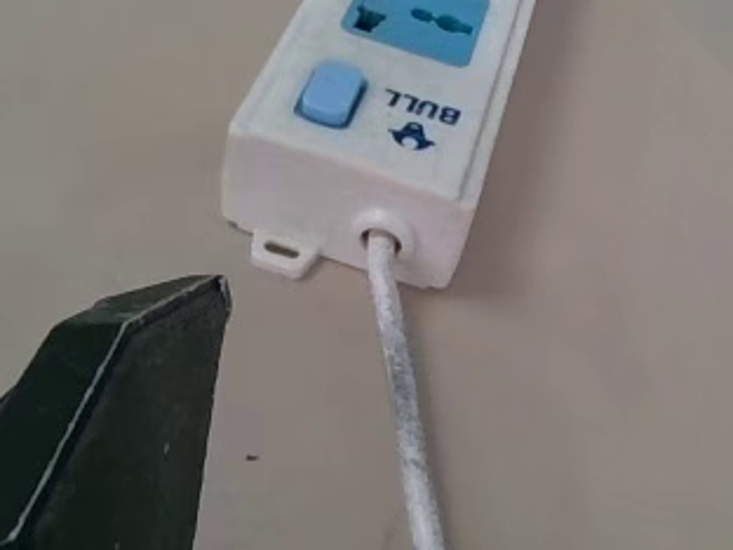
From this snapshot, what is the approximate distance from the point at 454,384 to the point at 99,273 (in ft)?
0.29

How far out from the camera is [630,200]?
0.882 ft

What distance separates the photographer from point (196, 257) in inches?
9.16

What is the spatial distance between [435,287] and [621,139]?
8.8 centimetres

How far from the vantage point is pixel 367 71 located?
0.22 meters

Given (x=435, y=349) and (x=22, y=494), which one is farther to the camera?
(x=435, y=349)

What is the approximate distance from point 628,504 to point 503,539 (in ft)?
0.10

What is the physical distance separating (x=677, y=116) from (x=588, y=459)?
0.441 ft

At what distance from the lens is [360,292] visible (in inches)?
9.27

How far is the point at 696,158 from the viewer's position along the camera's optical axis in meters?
0.29

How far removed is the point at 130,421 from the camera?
0.07m

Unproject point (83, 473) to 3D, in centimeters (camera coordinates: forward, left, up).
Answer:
(6.7, 2.0, -1.4)

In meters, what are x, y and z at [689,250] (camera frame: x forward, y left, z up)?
(0.263, -0.094, 0.007)

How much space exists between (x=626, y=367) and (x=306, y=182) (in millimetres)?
94

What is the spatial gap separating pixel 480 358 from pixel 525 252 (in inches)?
1.46

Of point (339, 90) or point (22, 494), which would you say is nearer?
point (22, 494)

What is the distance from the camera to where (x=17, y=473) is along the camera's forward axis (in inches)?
2.54

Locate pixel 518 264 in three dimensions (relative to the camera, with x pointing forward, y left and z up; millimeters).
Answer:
(248, -41, 3)

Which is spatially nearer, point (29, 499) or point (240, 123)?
point (29, 499)

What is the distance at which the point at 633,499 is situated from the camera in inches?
8.29

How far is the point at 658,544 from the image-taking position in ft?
0.67
